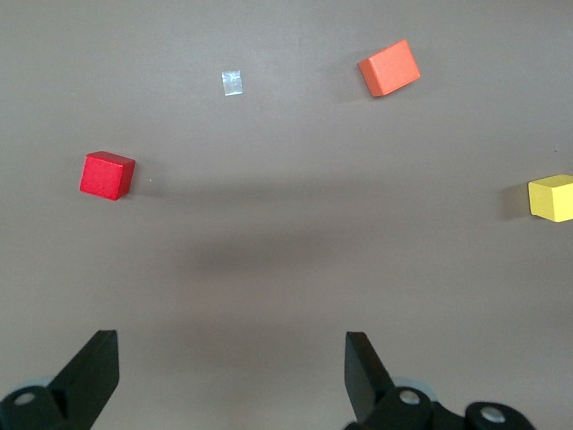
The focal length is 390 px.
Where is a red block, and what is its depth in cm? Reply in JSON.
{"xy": [107, 176], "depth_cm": 48.7}
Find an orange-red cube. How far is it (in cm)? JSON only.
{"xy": [388, 70], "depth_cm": 46.6}
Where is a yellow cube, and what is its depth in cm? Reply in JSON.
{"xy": [549, 193], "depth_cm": 51.0}
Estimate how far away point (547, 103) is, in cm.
51.8
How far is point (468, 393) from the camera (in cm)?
60.5
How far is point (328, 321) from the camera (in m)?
0.580
